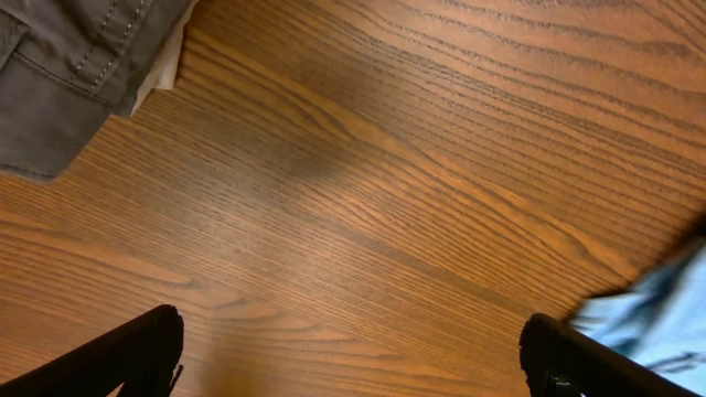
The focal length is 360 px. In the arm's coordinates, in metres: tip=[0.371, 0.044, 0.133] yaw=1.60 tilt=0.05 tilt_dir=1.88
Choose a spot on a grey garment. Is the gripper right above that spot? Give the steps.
Grey garment: at (79, 44)
Going straight down, the gripper lands at: (342, 157)
Offset right in the image ≈ -0.089 m
Offset up in the image ≈ 0.067 m
Image right, in the arm's axes = (cos(yaw), sin(yaw)) = (cos(1.60), sin(1.60)) = (-0.029, 1.000)
Image up, in the arm's axes = (-sin(yaw), cos(yaw)) = (-1.000, -0.029)
Move = offset right * image right + offset up * image up = -0.089 * (-0.029, 1.000) + 0.067 * (-1.000, -0.029) = (-0.064, -0.091) m
Goal = tip + move = (0.371, 0.044) + (-0.064, -0.091) = (0.307, -0.047) m
Length of the move = sqrt((-0.064)^2 + (-0.091)^2) = 0.111 m
Lined up (within 0.02 m)? 0.111 >= 0.02, so no
